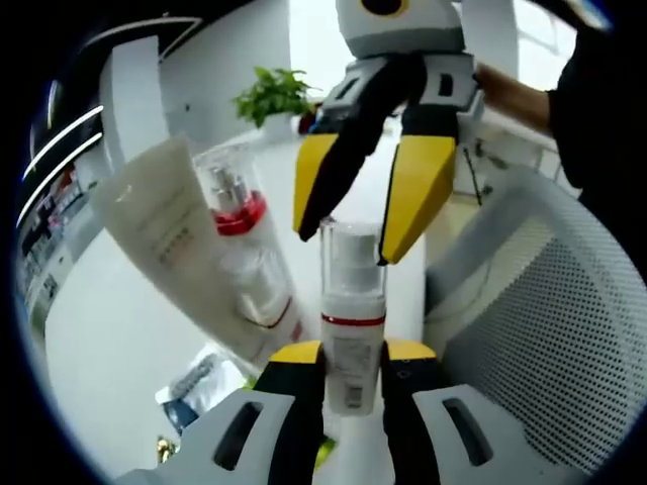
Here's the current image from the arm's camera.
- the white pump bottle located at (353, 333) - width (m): 0.028
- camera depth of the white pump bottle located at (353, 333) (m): 0.087
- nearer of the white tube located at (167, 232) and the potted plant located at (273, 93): white tube
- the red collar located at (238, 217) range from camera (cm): 11.5
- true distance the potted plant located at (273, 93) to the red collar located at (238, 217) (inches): 34.0
